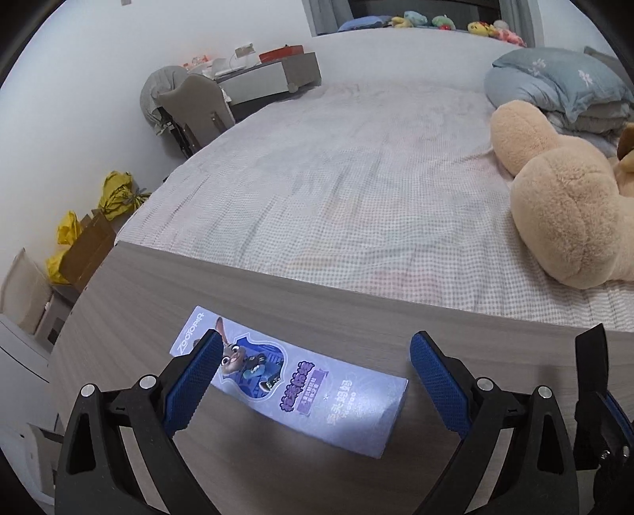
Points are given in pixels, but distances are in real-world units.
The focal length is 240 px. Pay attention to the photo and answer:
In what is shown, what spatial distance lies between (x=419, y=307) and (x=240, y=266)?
28.1 centimetres

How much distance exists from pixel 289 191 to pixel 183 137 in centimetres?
129.5

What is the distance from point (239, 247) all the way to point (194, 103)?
3.723ft

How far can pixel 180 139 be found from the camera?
1247 millimetres

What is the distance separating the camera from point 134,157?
3.830ft

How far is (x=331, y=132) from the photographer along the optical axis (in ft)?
2.143

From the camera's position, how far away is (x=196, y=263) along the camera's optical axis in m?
0.245

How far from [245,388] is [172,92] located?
4.724ft

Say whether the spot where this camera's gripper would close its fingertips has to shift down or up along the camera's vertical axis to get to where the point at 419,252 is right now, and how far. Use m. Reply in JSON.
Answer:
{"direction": "up", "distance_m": 0.052}

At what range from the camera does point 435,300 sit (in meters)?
0.264

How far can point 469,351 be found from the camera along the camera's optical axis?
0.427ft

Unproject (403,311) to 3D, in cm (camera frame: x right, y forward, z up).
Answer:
(6.1, 16.1, -3.2)

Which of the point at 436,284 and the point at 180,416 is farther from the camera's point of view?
the point at 436,284

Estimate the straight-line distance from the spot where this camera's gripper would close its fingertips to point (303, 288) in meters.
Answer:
0.066

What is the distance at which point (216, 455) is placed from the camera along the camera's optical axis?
0.117 m

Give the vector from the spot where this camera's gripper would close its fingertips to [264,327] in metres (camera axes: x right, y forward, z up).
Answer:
(-0.040, 0.048, -0.012)

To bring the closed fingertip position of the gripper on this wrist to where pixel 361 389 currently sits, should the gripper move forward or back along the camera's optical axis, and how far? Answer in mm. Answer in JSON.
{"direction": "back", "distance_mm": 24}

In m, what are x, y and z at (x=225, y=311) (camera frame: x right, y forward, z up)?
(-0.079, 0.195, -0.040)

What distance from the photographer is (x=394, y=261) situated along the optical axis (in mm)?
309

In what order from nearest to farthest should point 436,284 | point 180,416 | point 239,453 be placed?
1. point 180,416
2. point 239,453
3. point 436,284

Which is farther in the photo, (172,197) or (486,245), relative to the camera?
(172,197)

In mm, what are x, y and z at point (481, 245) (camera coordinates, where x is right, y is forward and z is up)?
(235, 291, 29)

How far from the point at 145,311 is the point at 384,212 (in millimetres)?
367

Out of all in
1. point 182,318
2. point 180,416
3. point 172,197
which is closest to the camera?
point 180,416

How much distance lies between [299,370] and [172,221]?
1.844 feet

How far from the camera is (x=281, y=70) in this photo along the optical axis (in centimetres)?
94.4

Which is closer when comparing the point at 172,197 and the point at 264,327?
the point at 264,327
